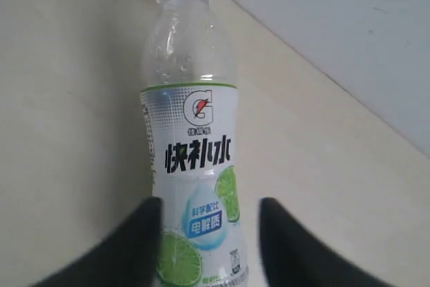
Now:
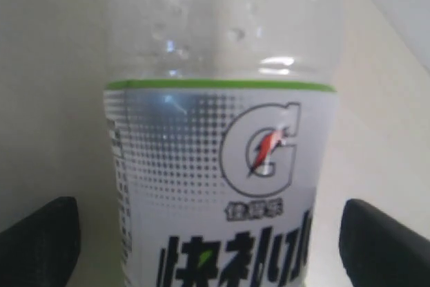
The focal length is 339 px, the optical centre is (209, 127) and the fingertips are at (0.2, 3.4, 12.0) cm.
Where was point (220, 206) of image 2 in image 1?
[185, 130]
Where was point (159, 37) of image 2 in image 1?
[158, 71]
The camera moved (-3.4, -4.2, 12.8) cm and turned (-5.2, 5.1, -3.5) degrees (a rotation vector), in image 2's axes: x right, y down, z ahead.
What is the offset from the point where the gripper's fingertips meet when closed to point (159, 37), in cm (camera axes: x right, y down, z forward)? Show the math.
Match in image 1: (158, 71)
Lens distortion: too large to triangulate
Depth ≈ 14.1 cm
Right of the camera = (x - centre x) × depth / focal length = (159 - 209) × 14.1 / 339 = -2.1 cm
Down from the camera = (y - centre y) × depth / focal length = (37 - 127) × 14.1 / 339 = -3.7 cm
From the fingertips = (right, down, depth) - fingertips = (-2.1, -3.7, 14.1) - (0.2, 3.4, 12.0) = (-2.3, -7.1, 2.1) cm
Between the fingers? no
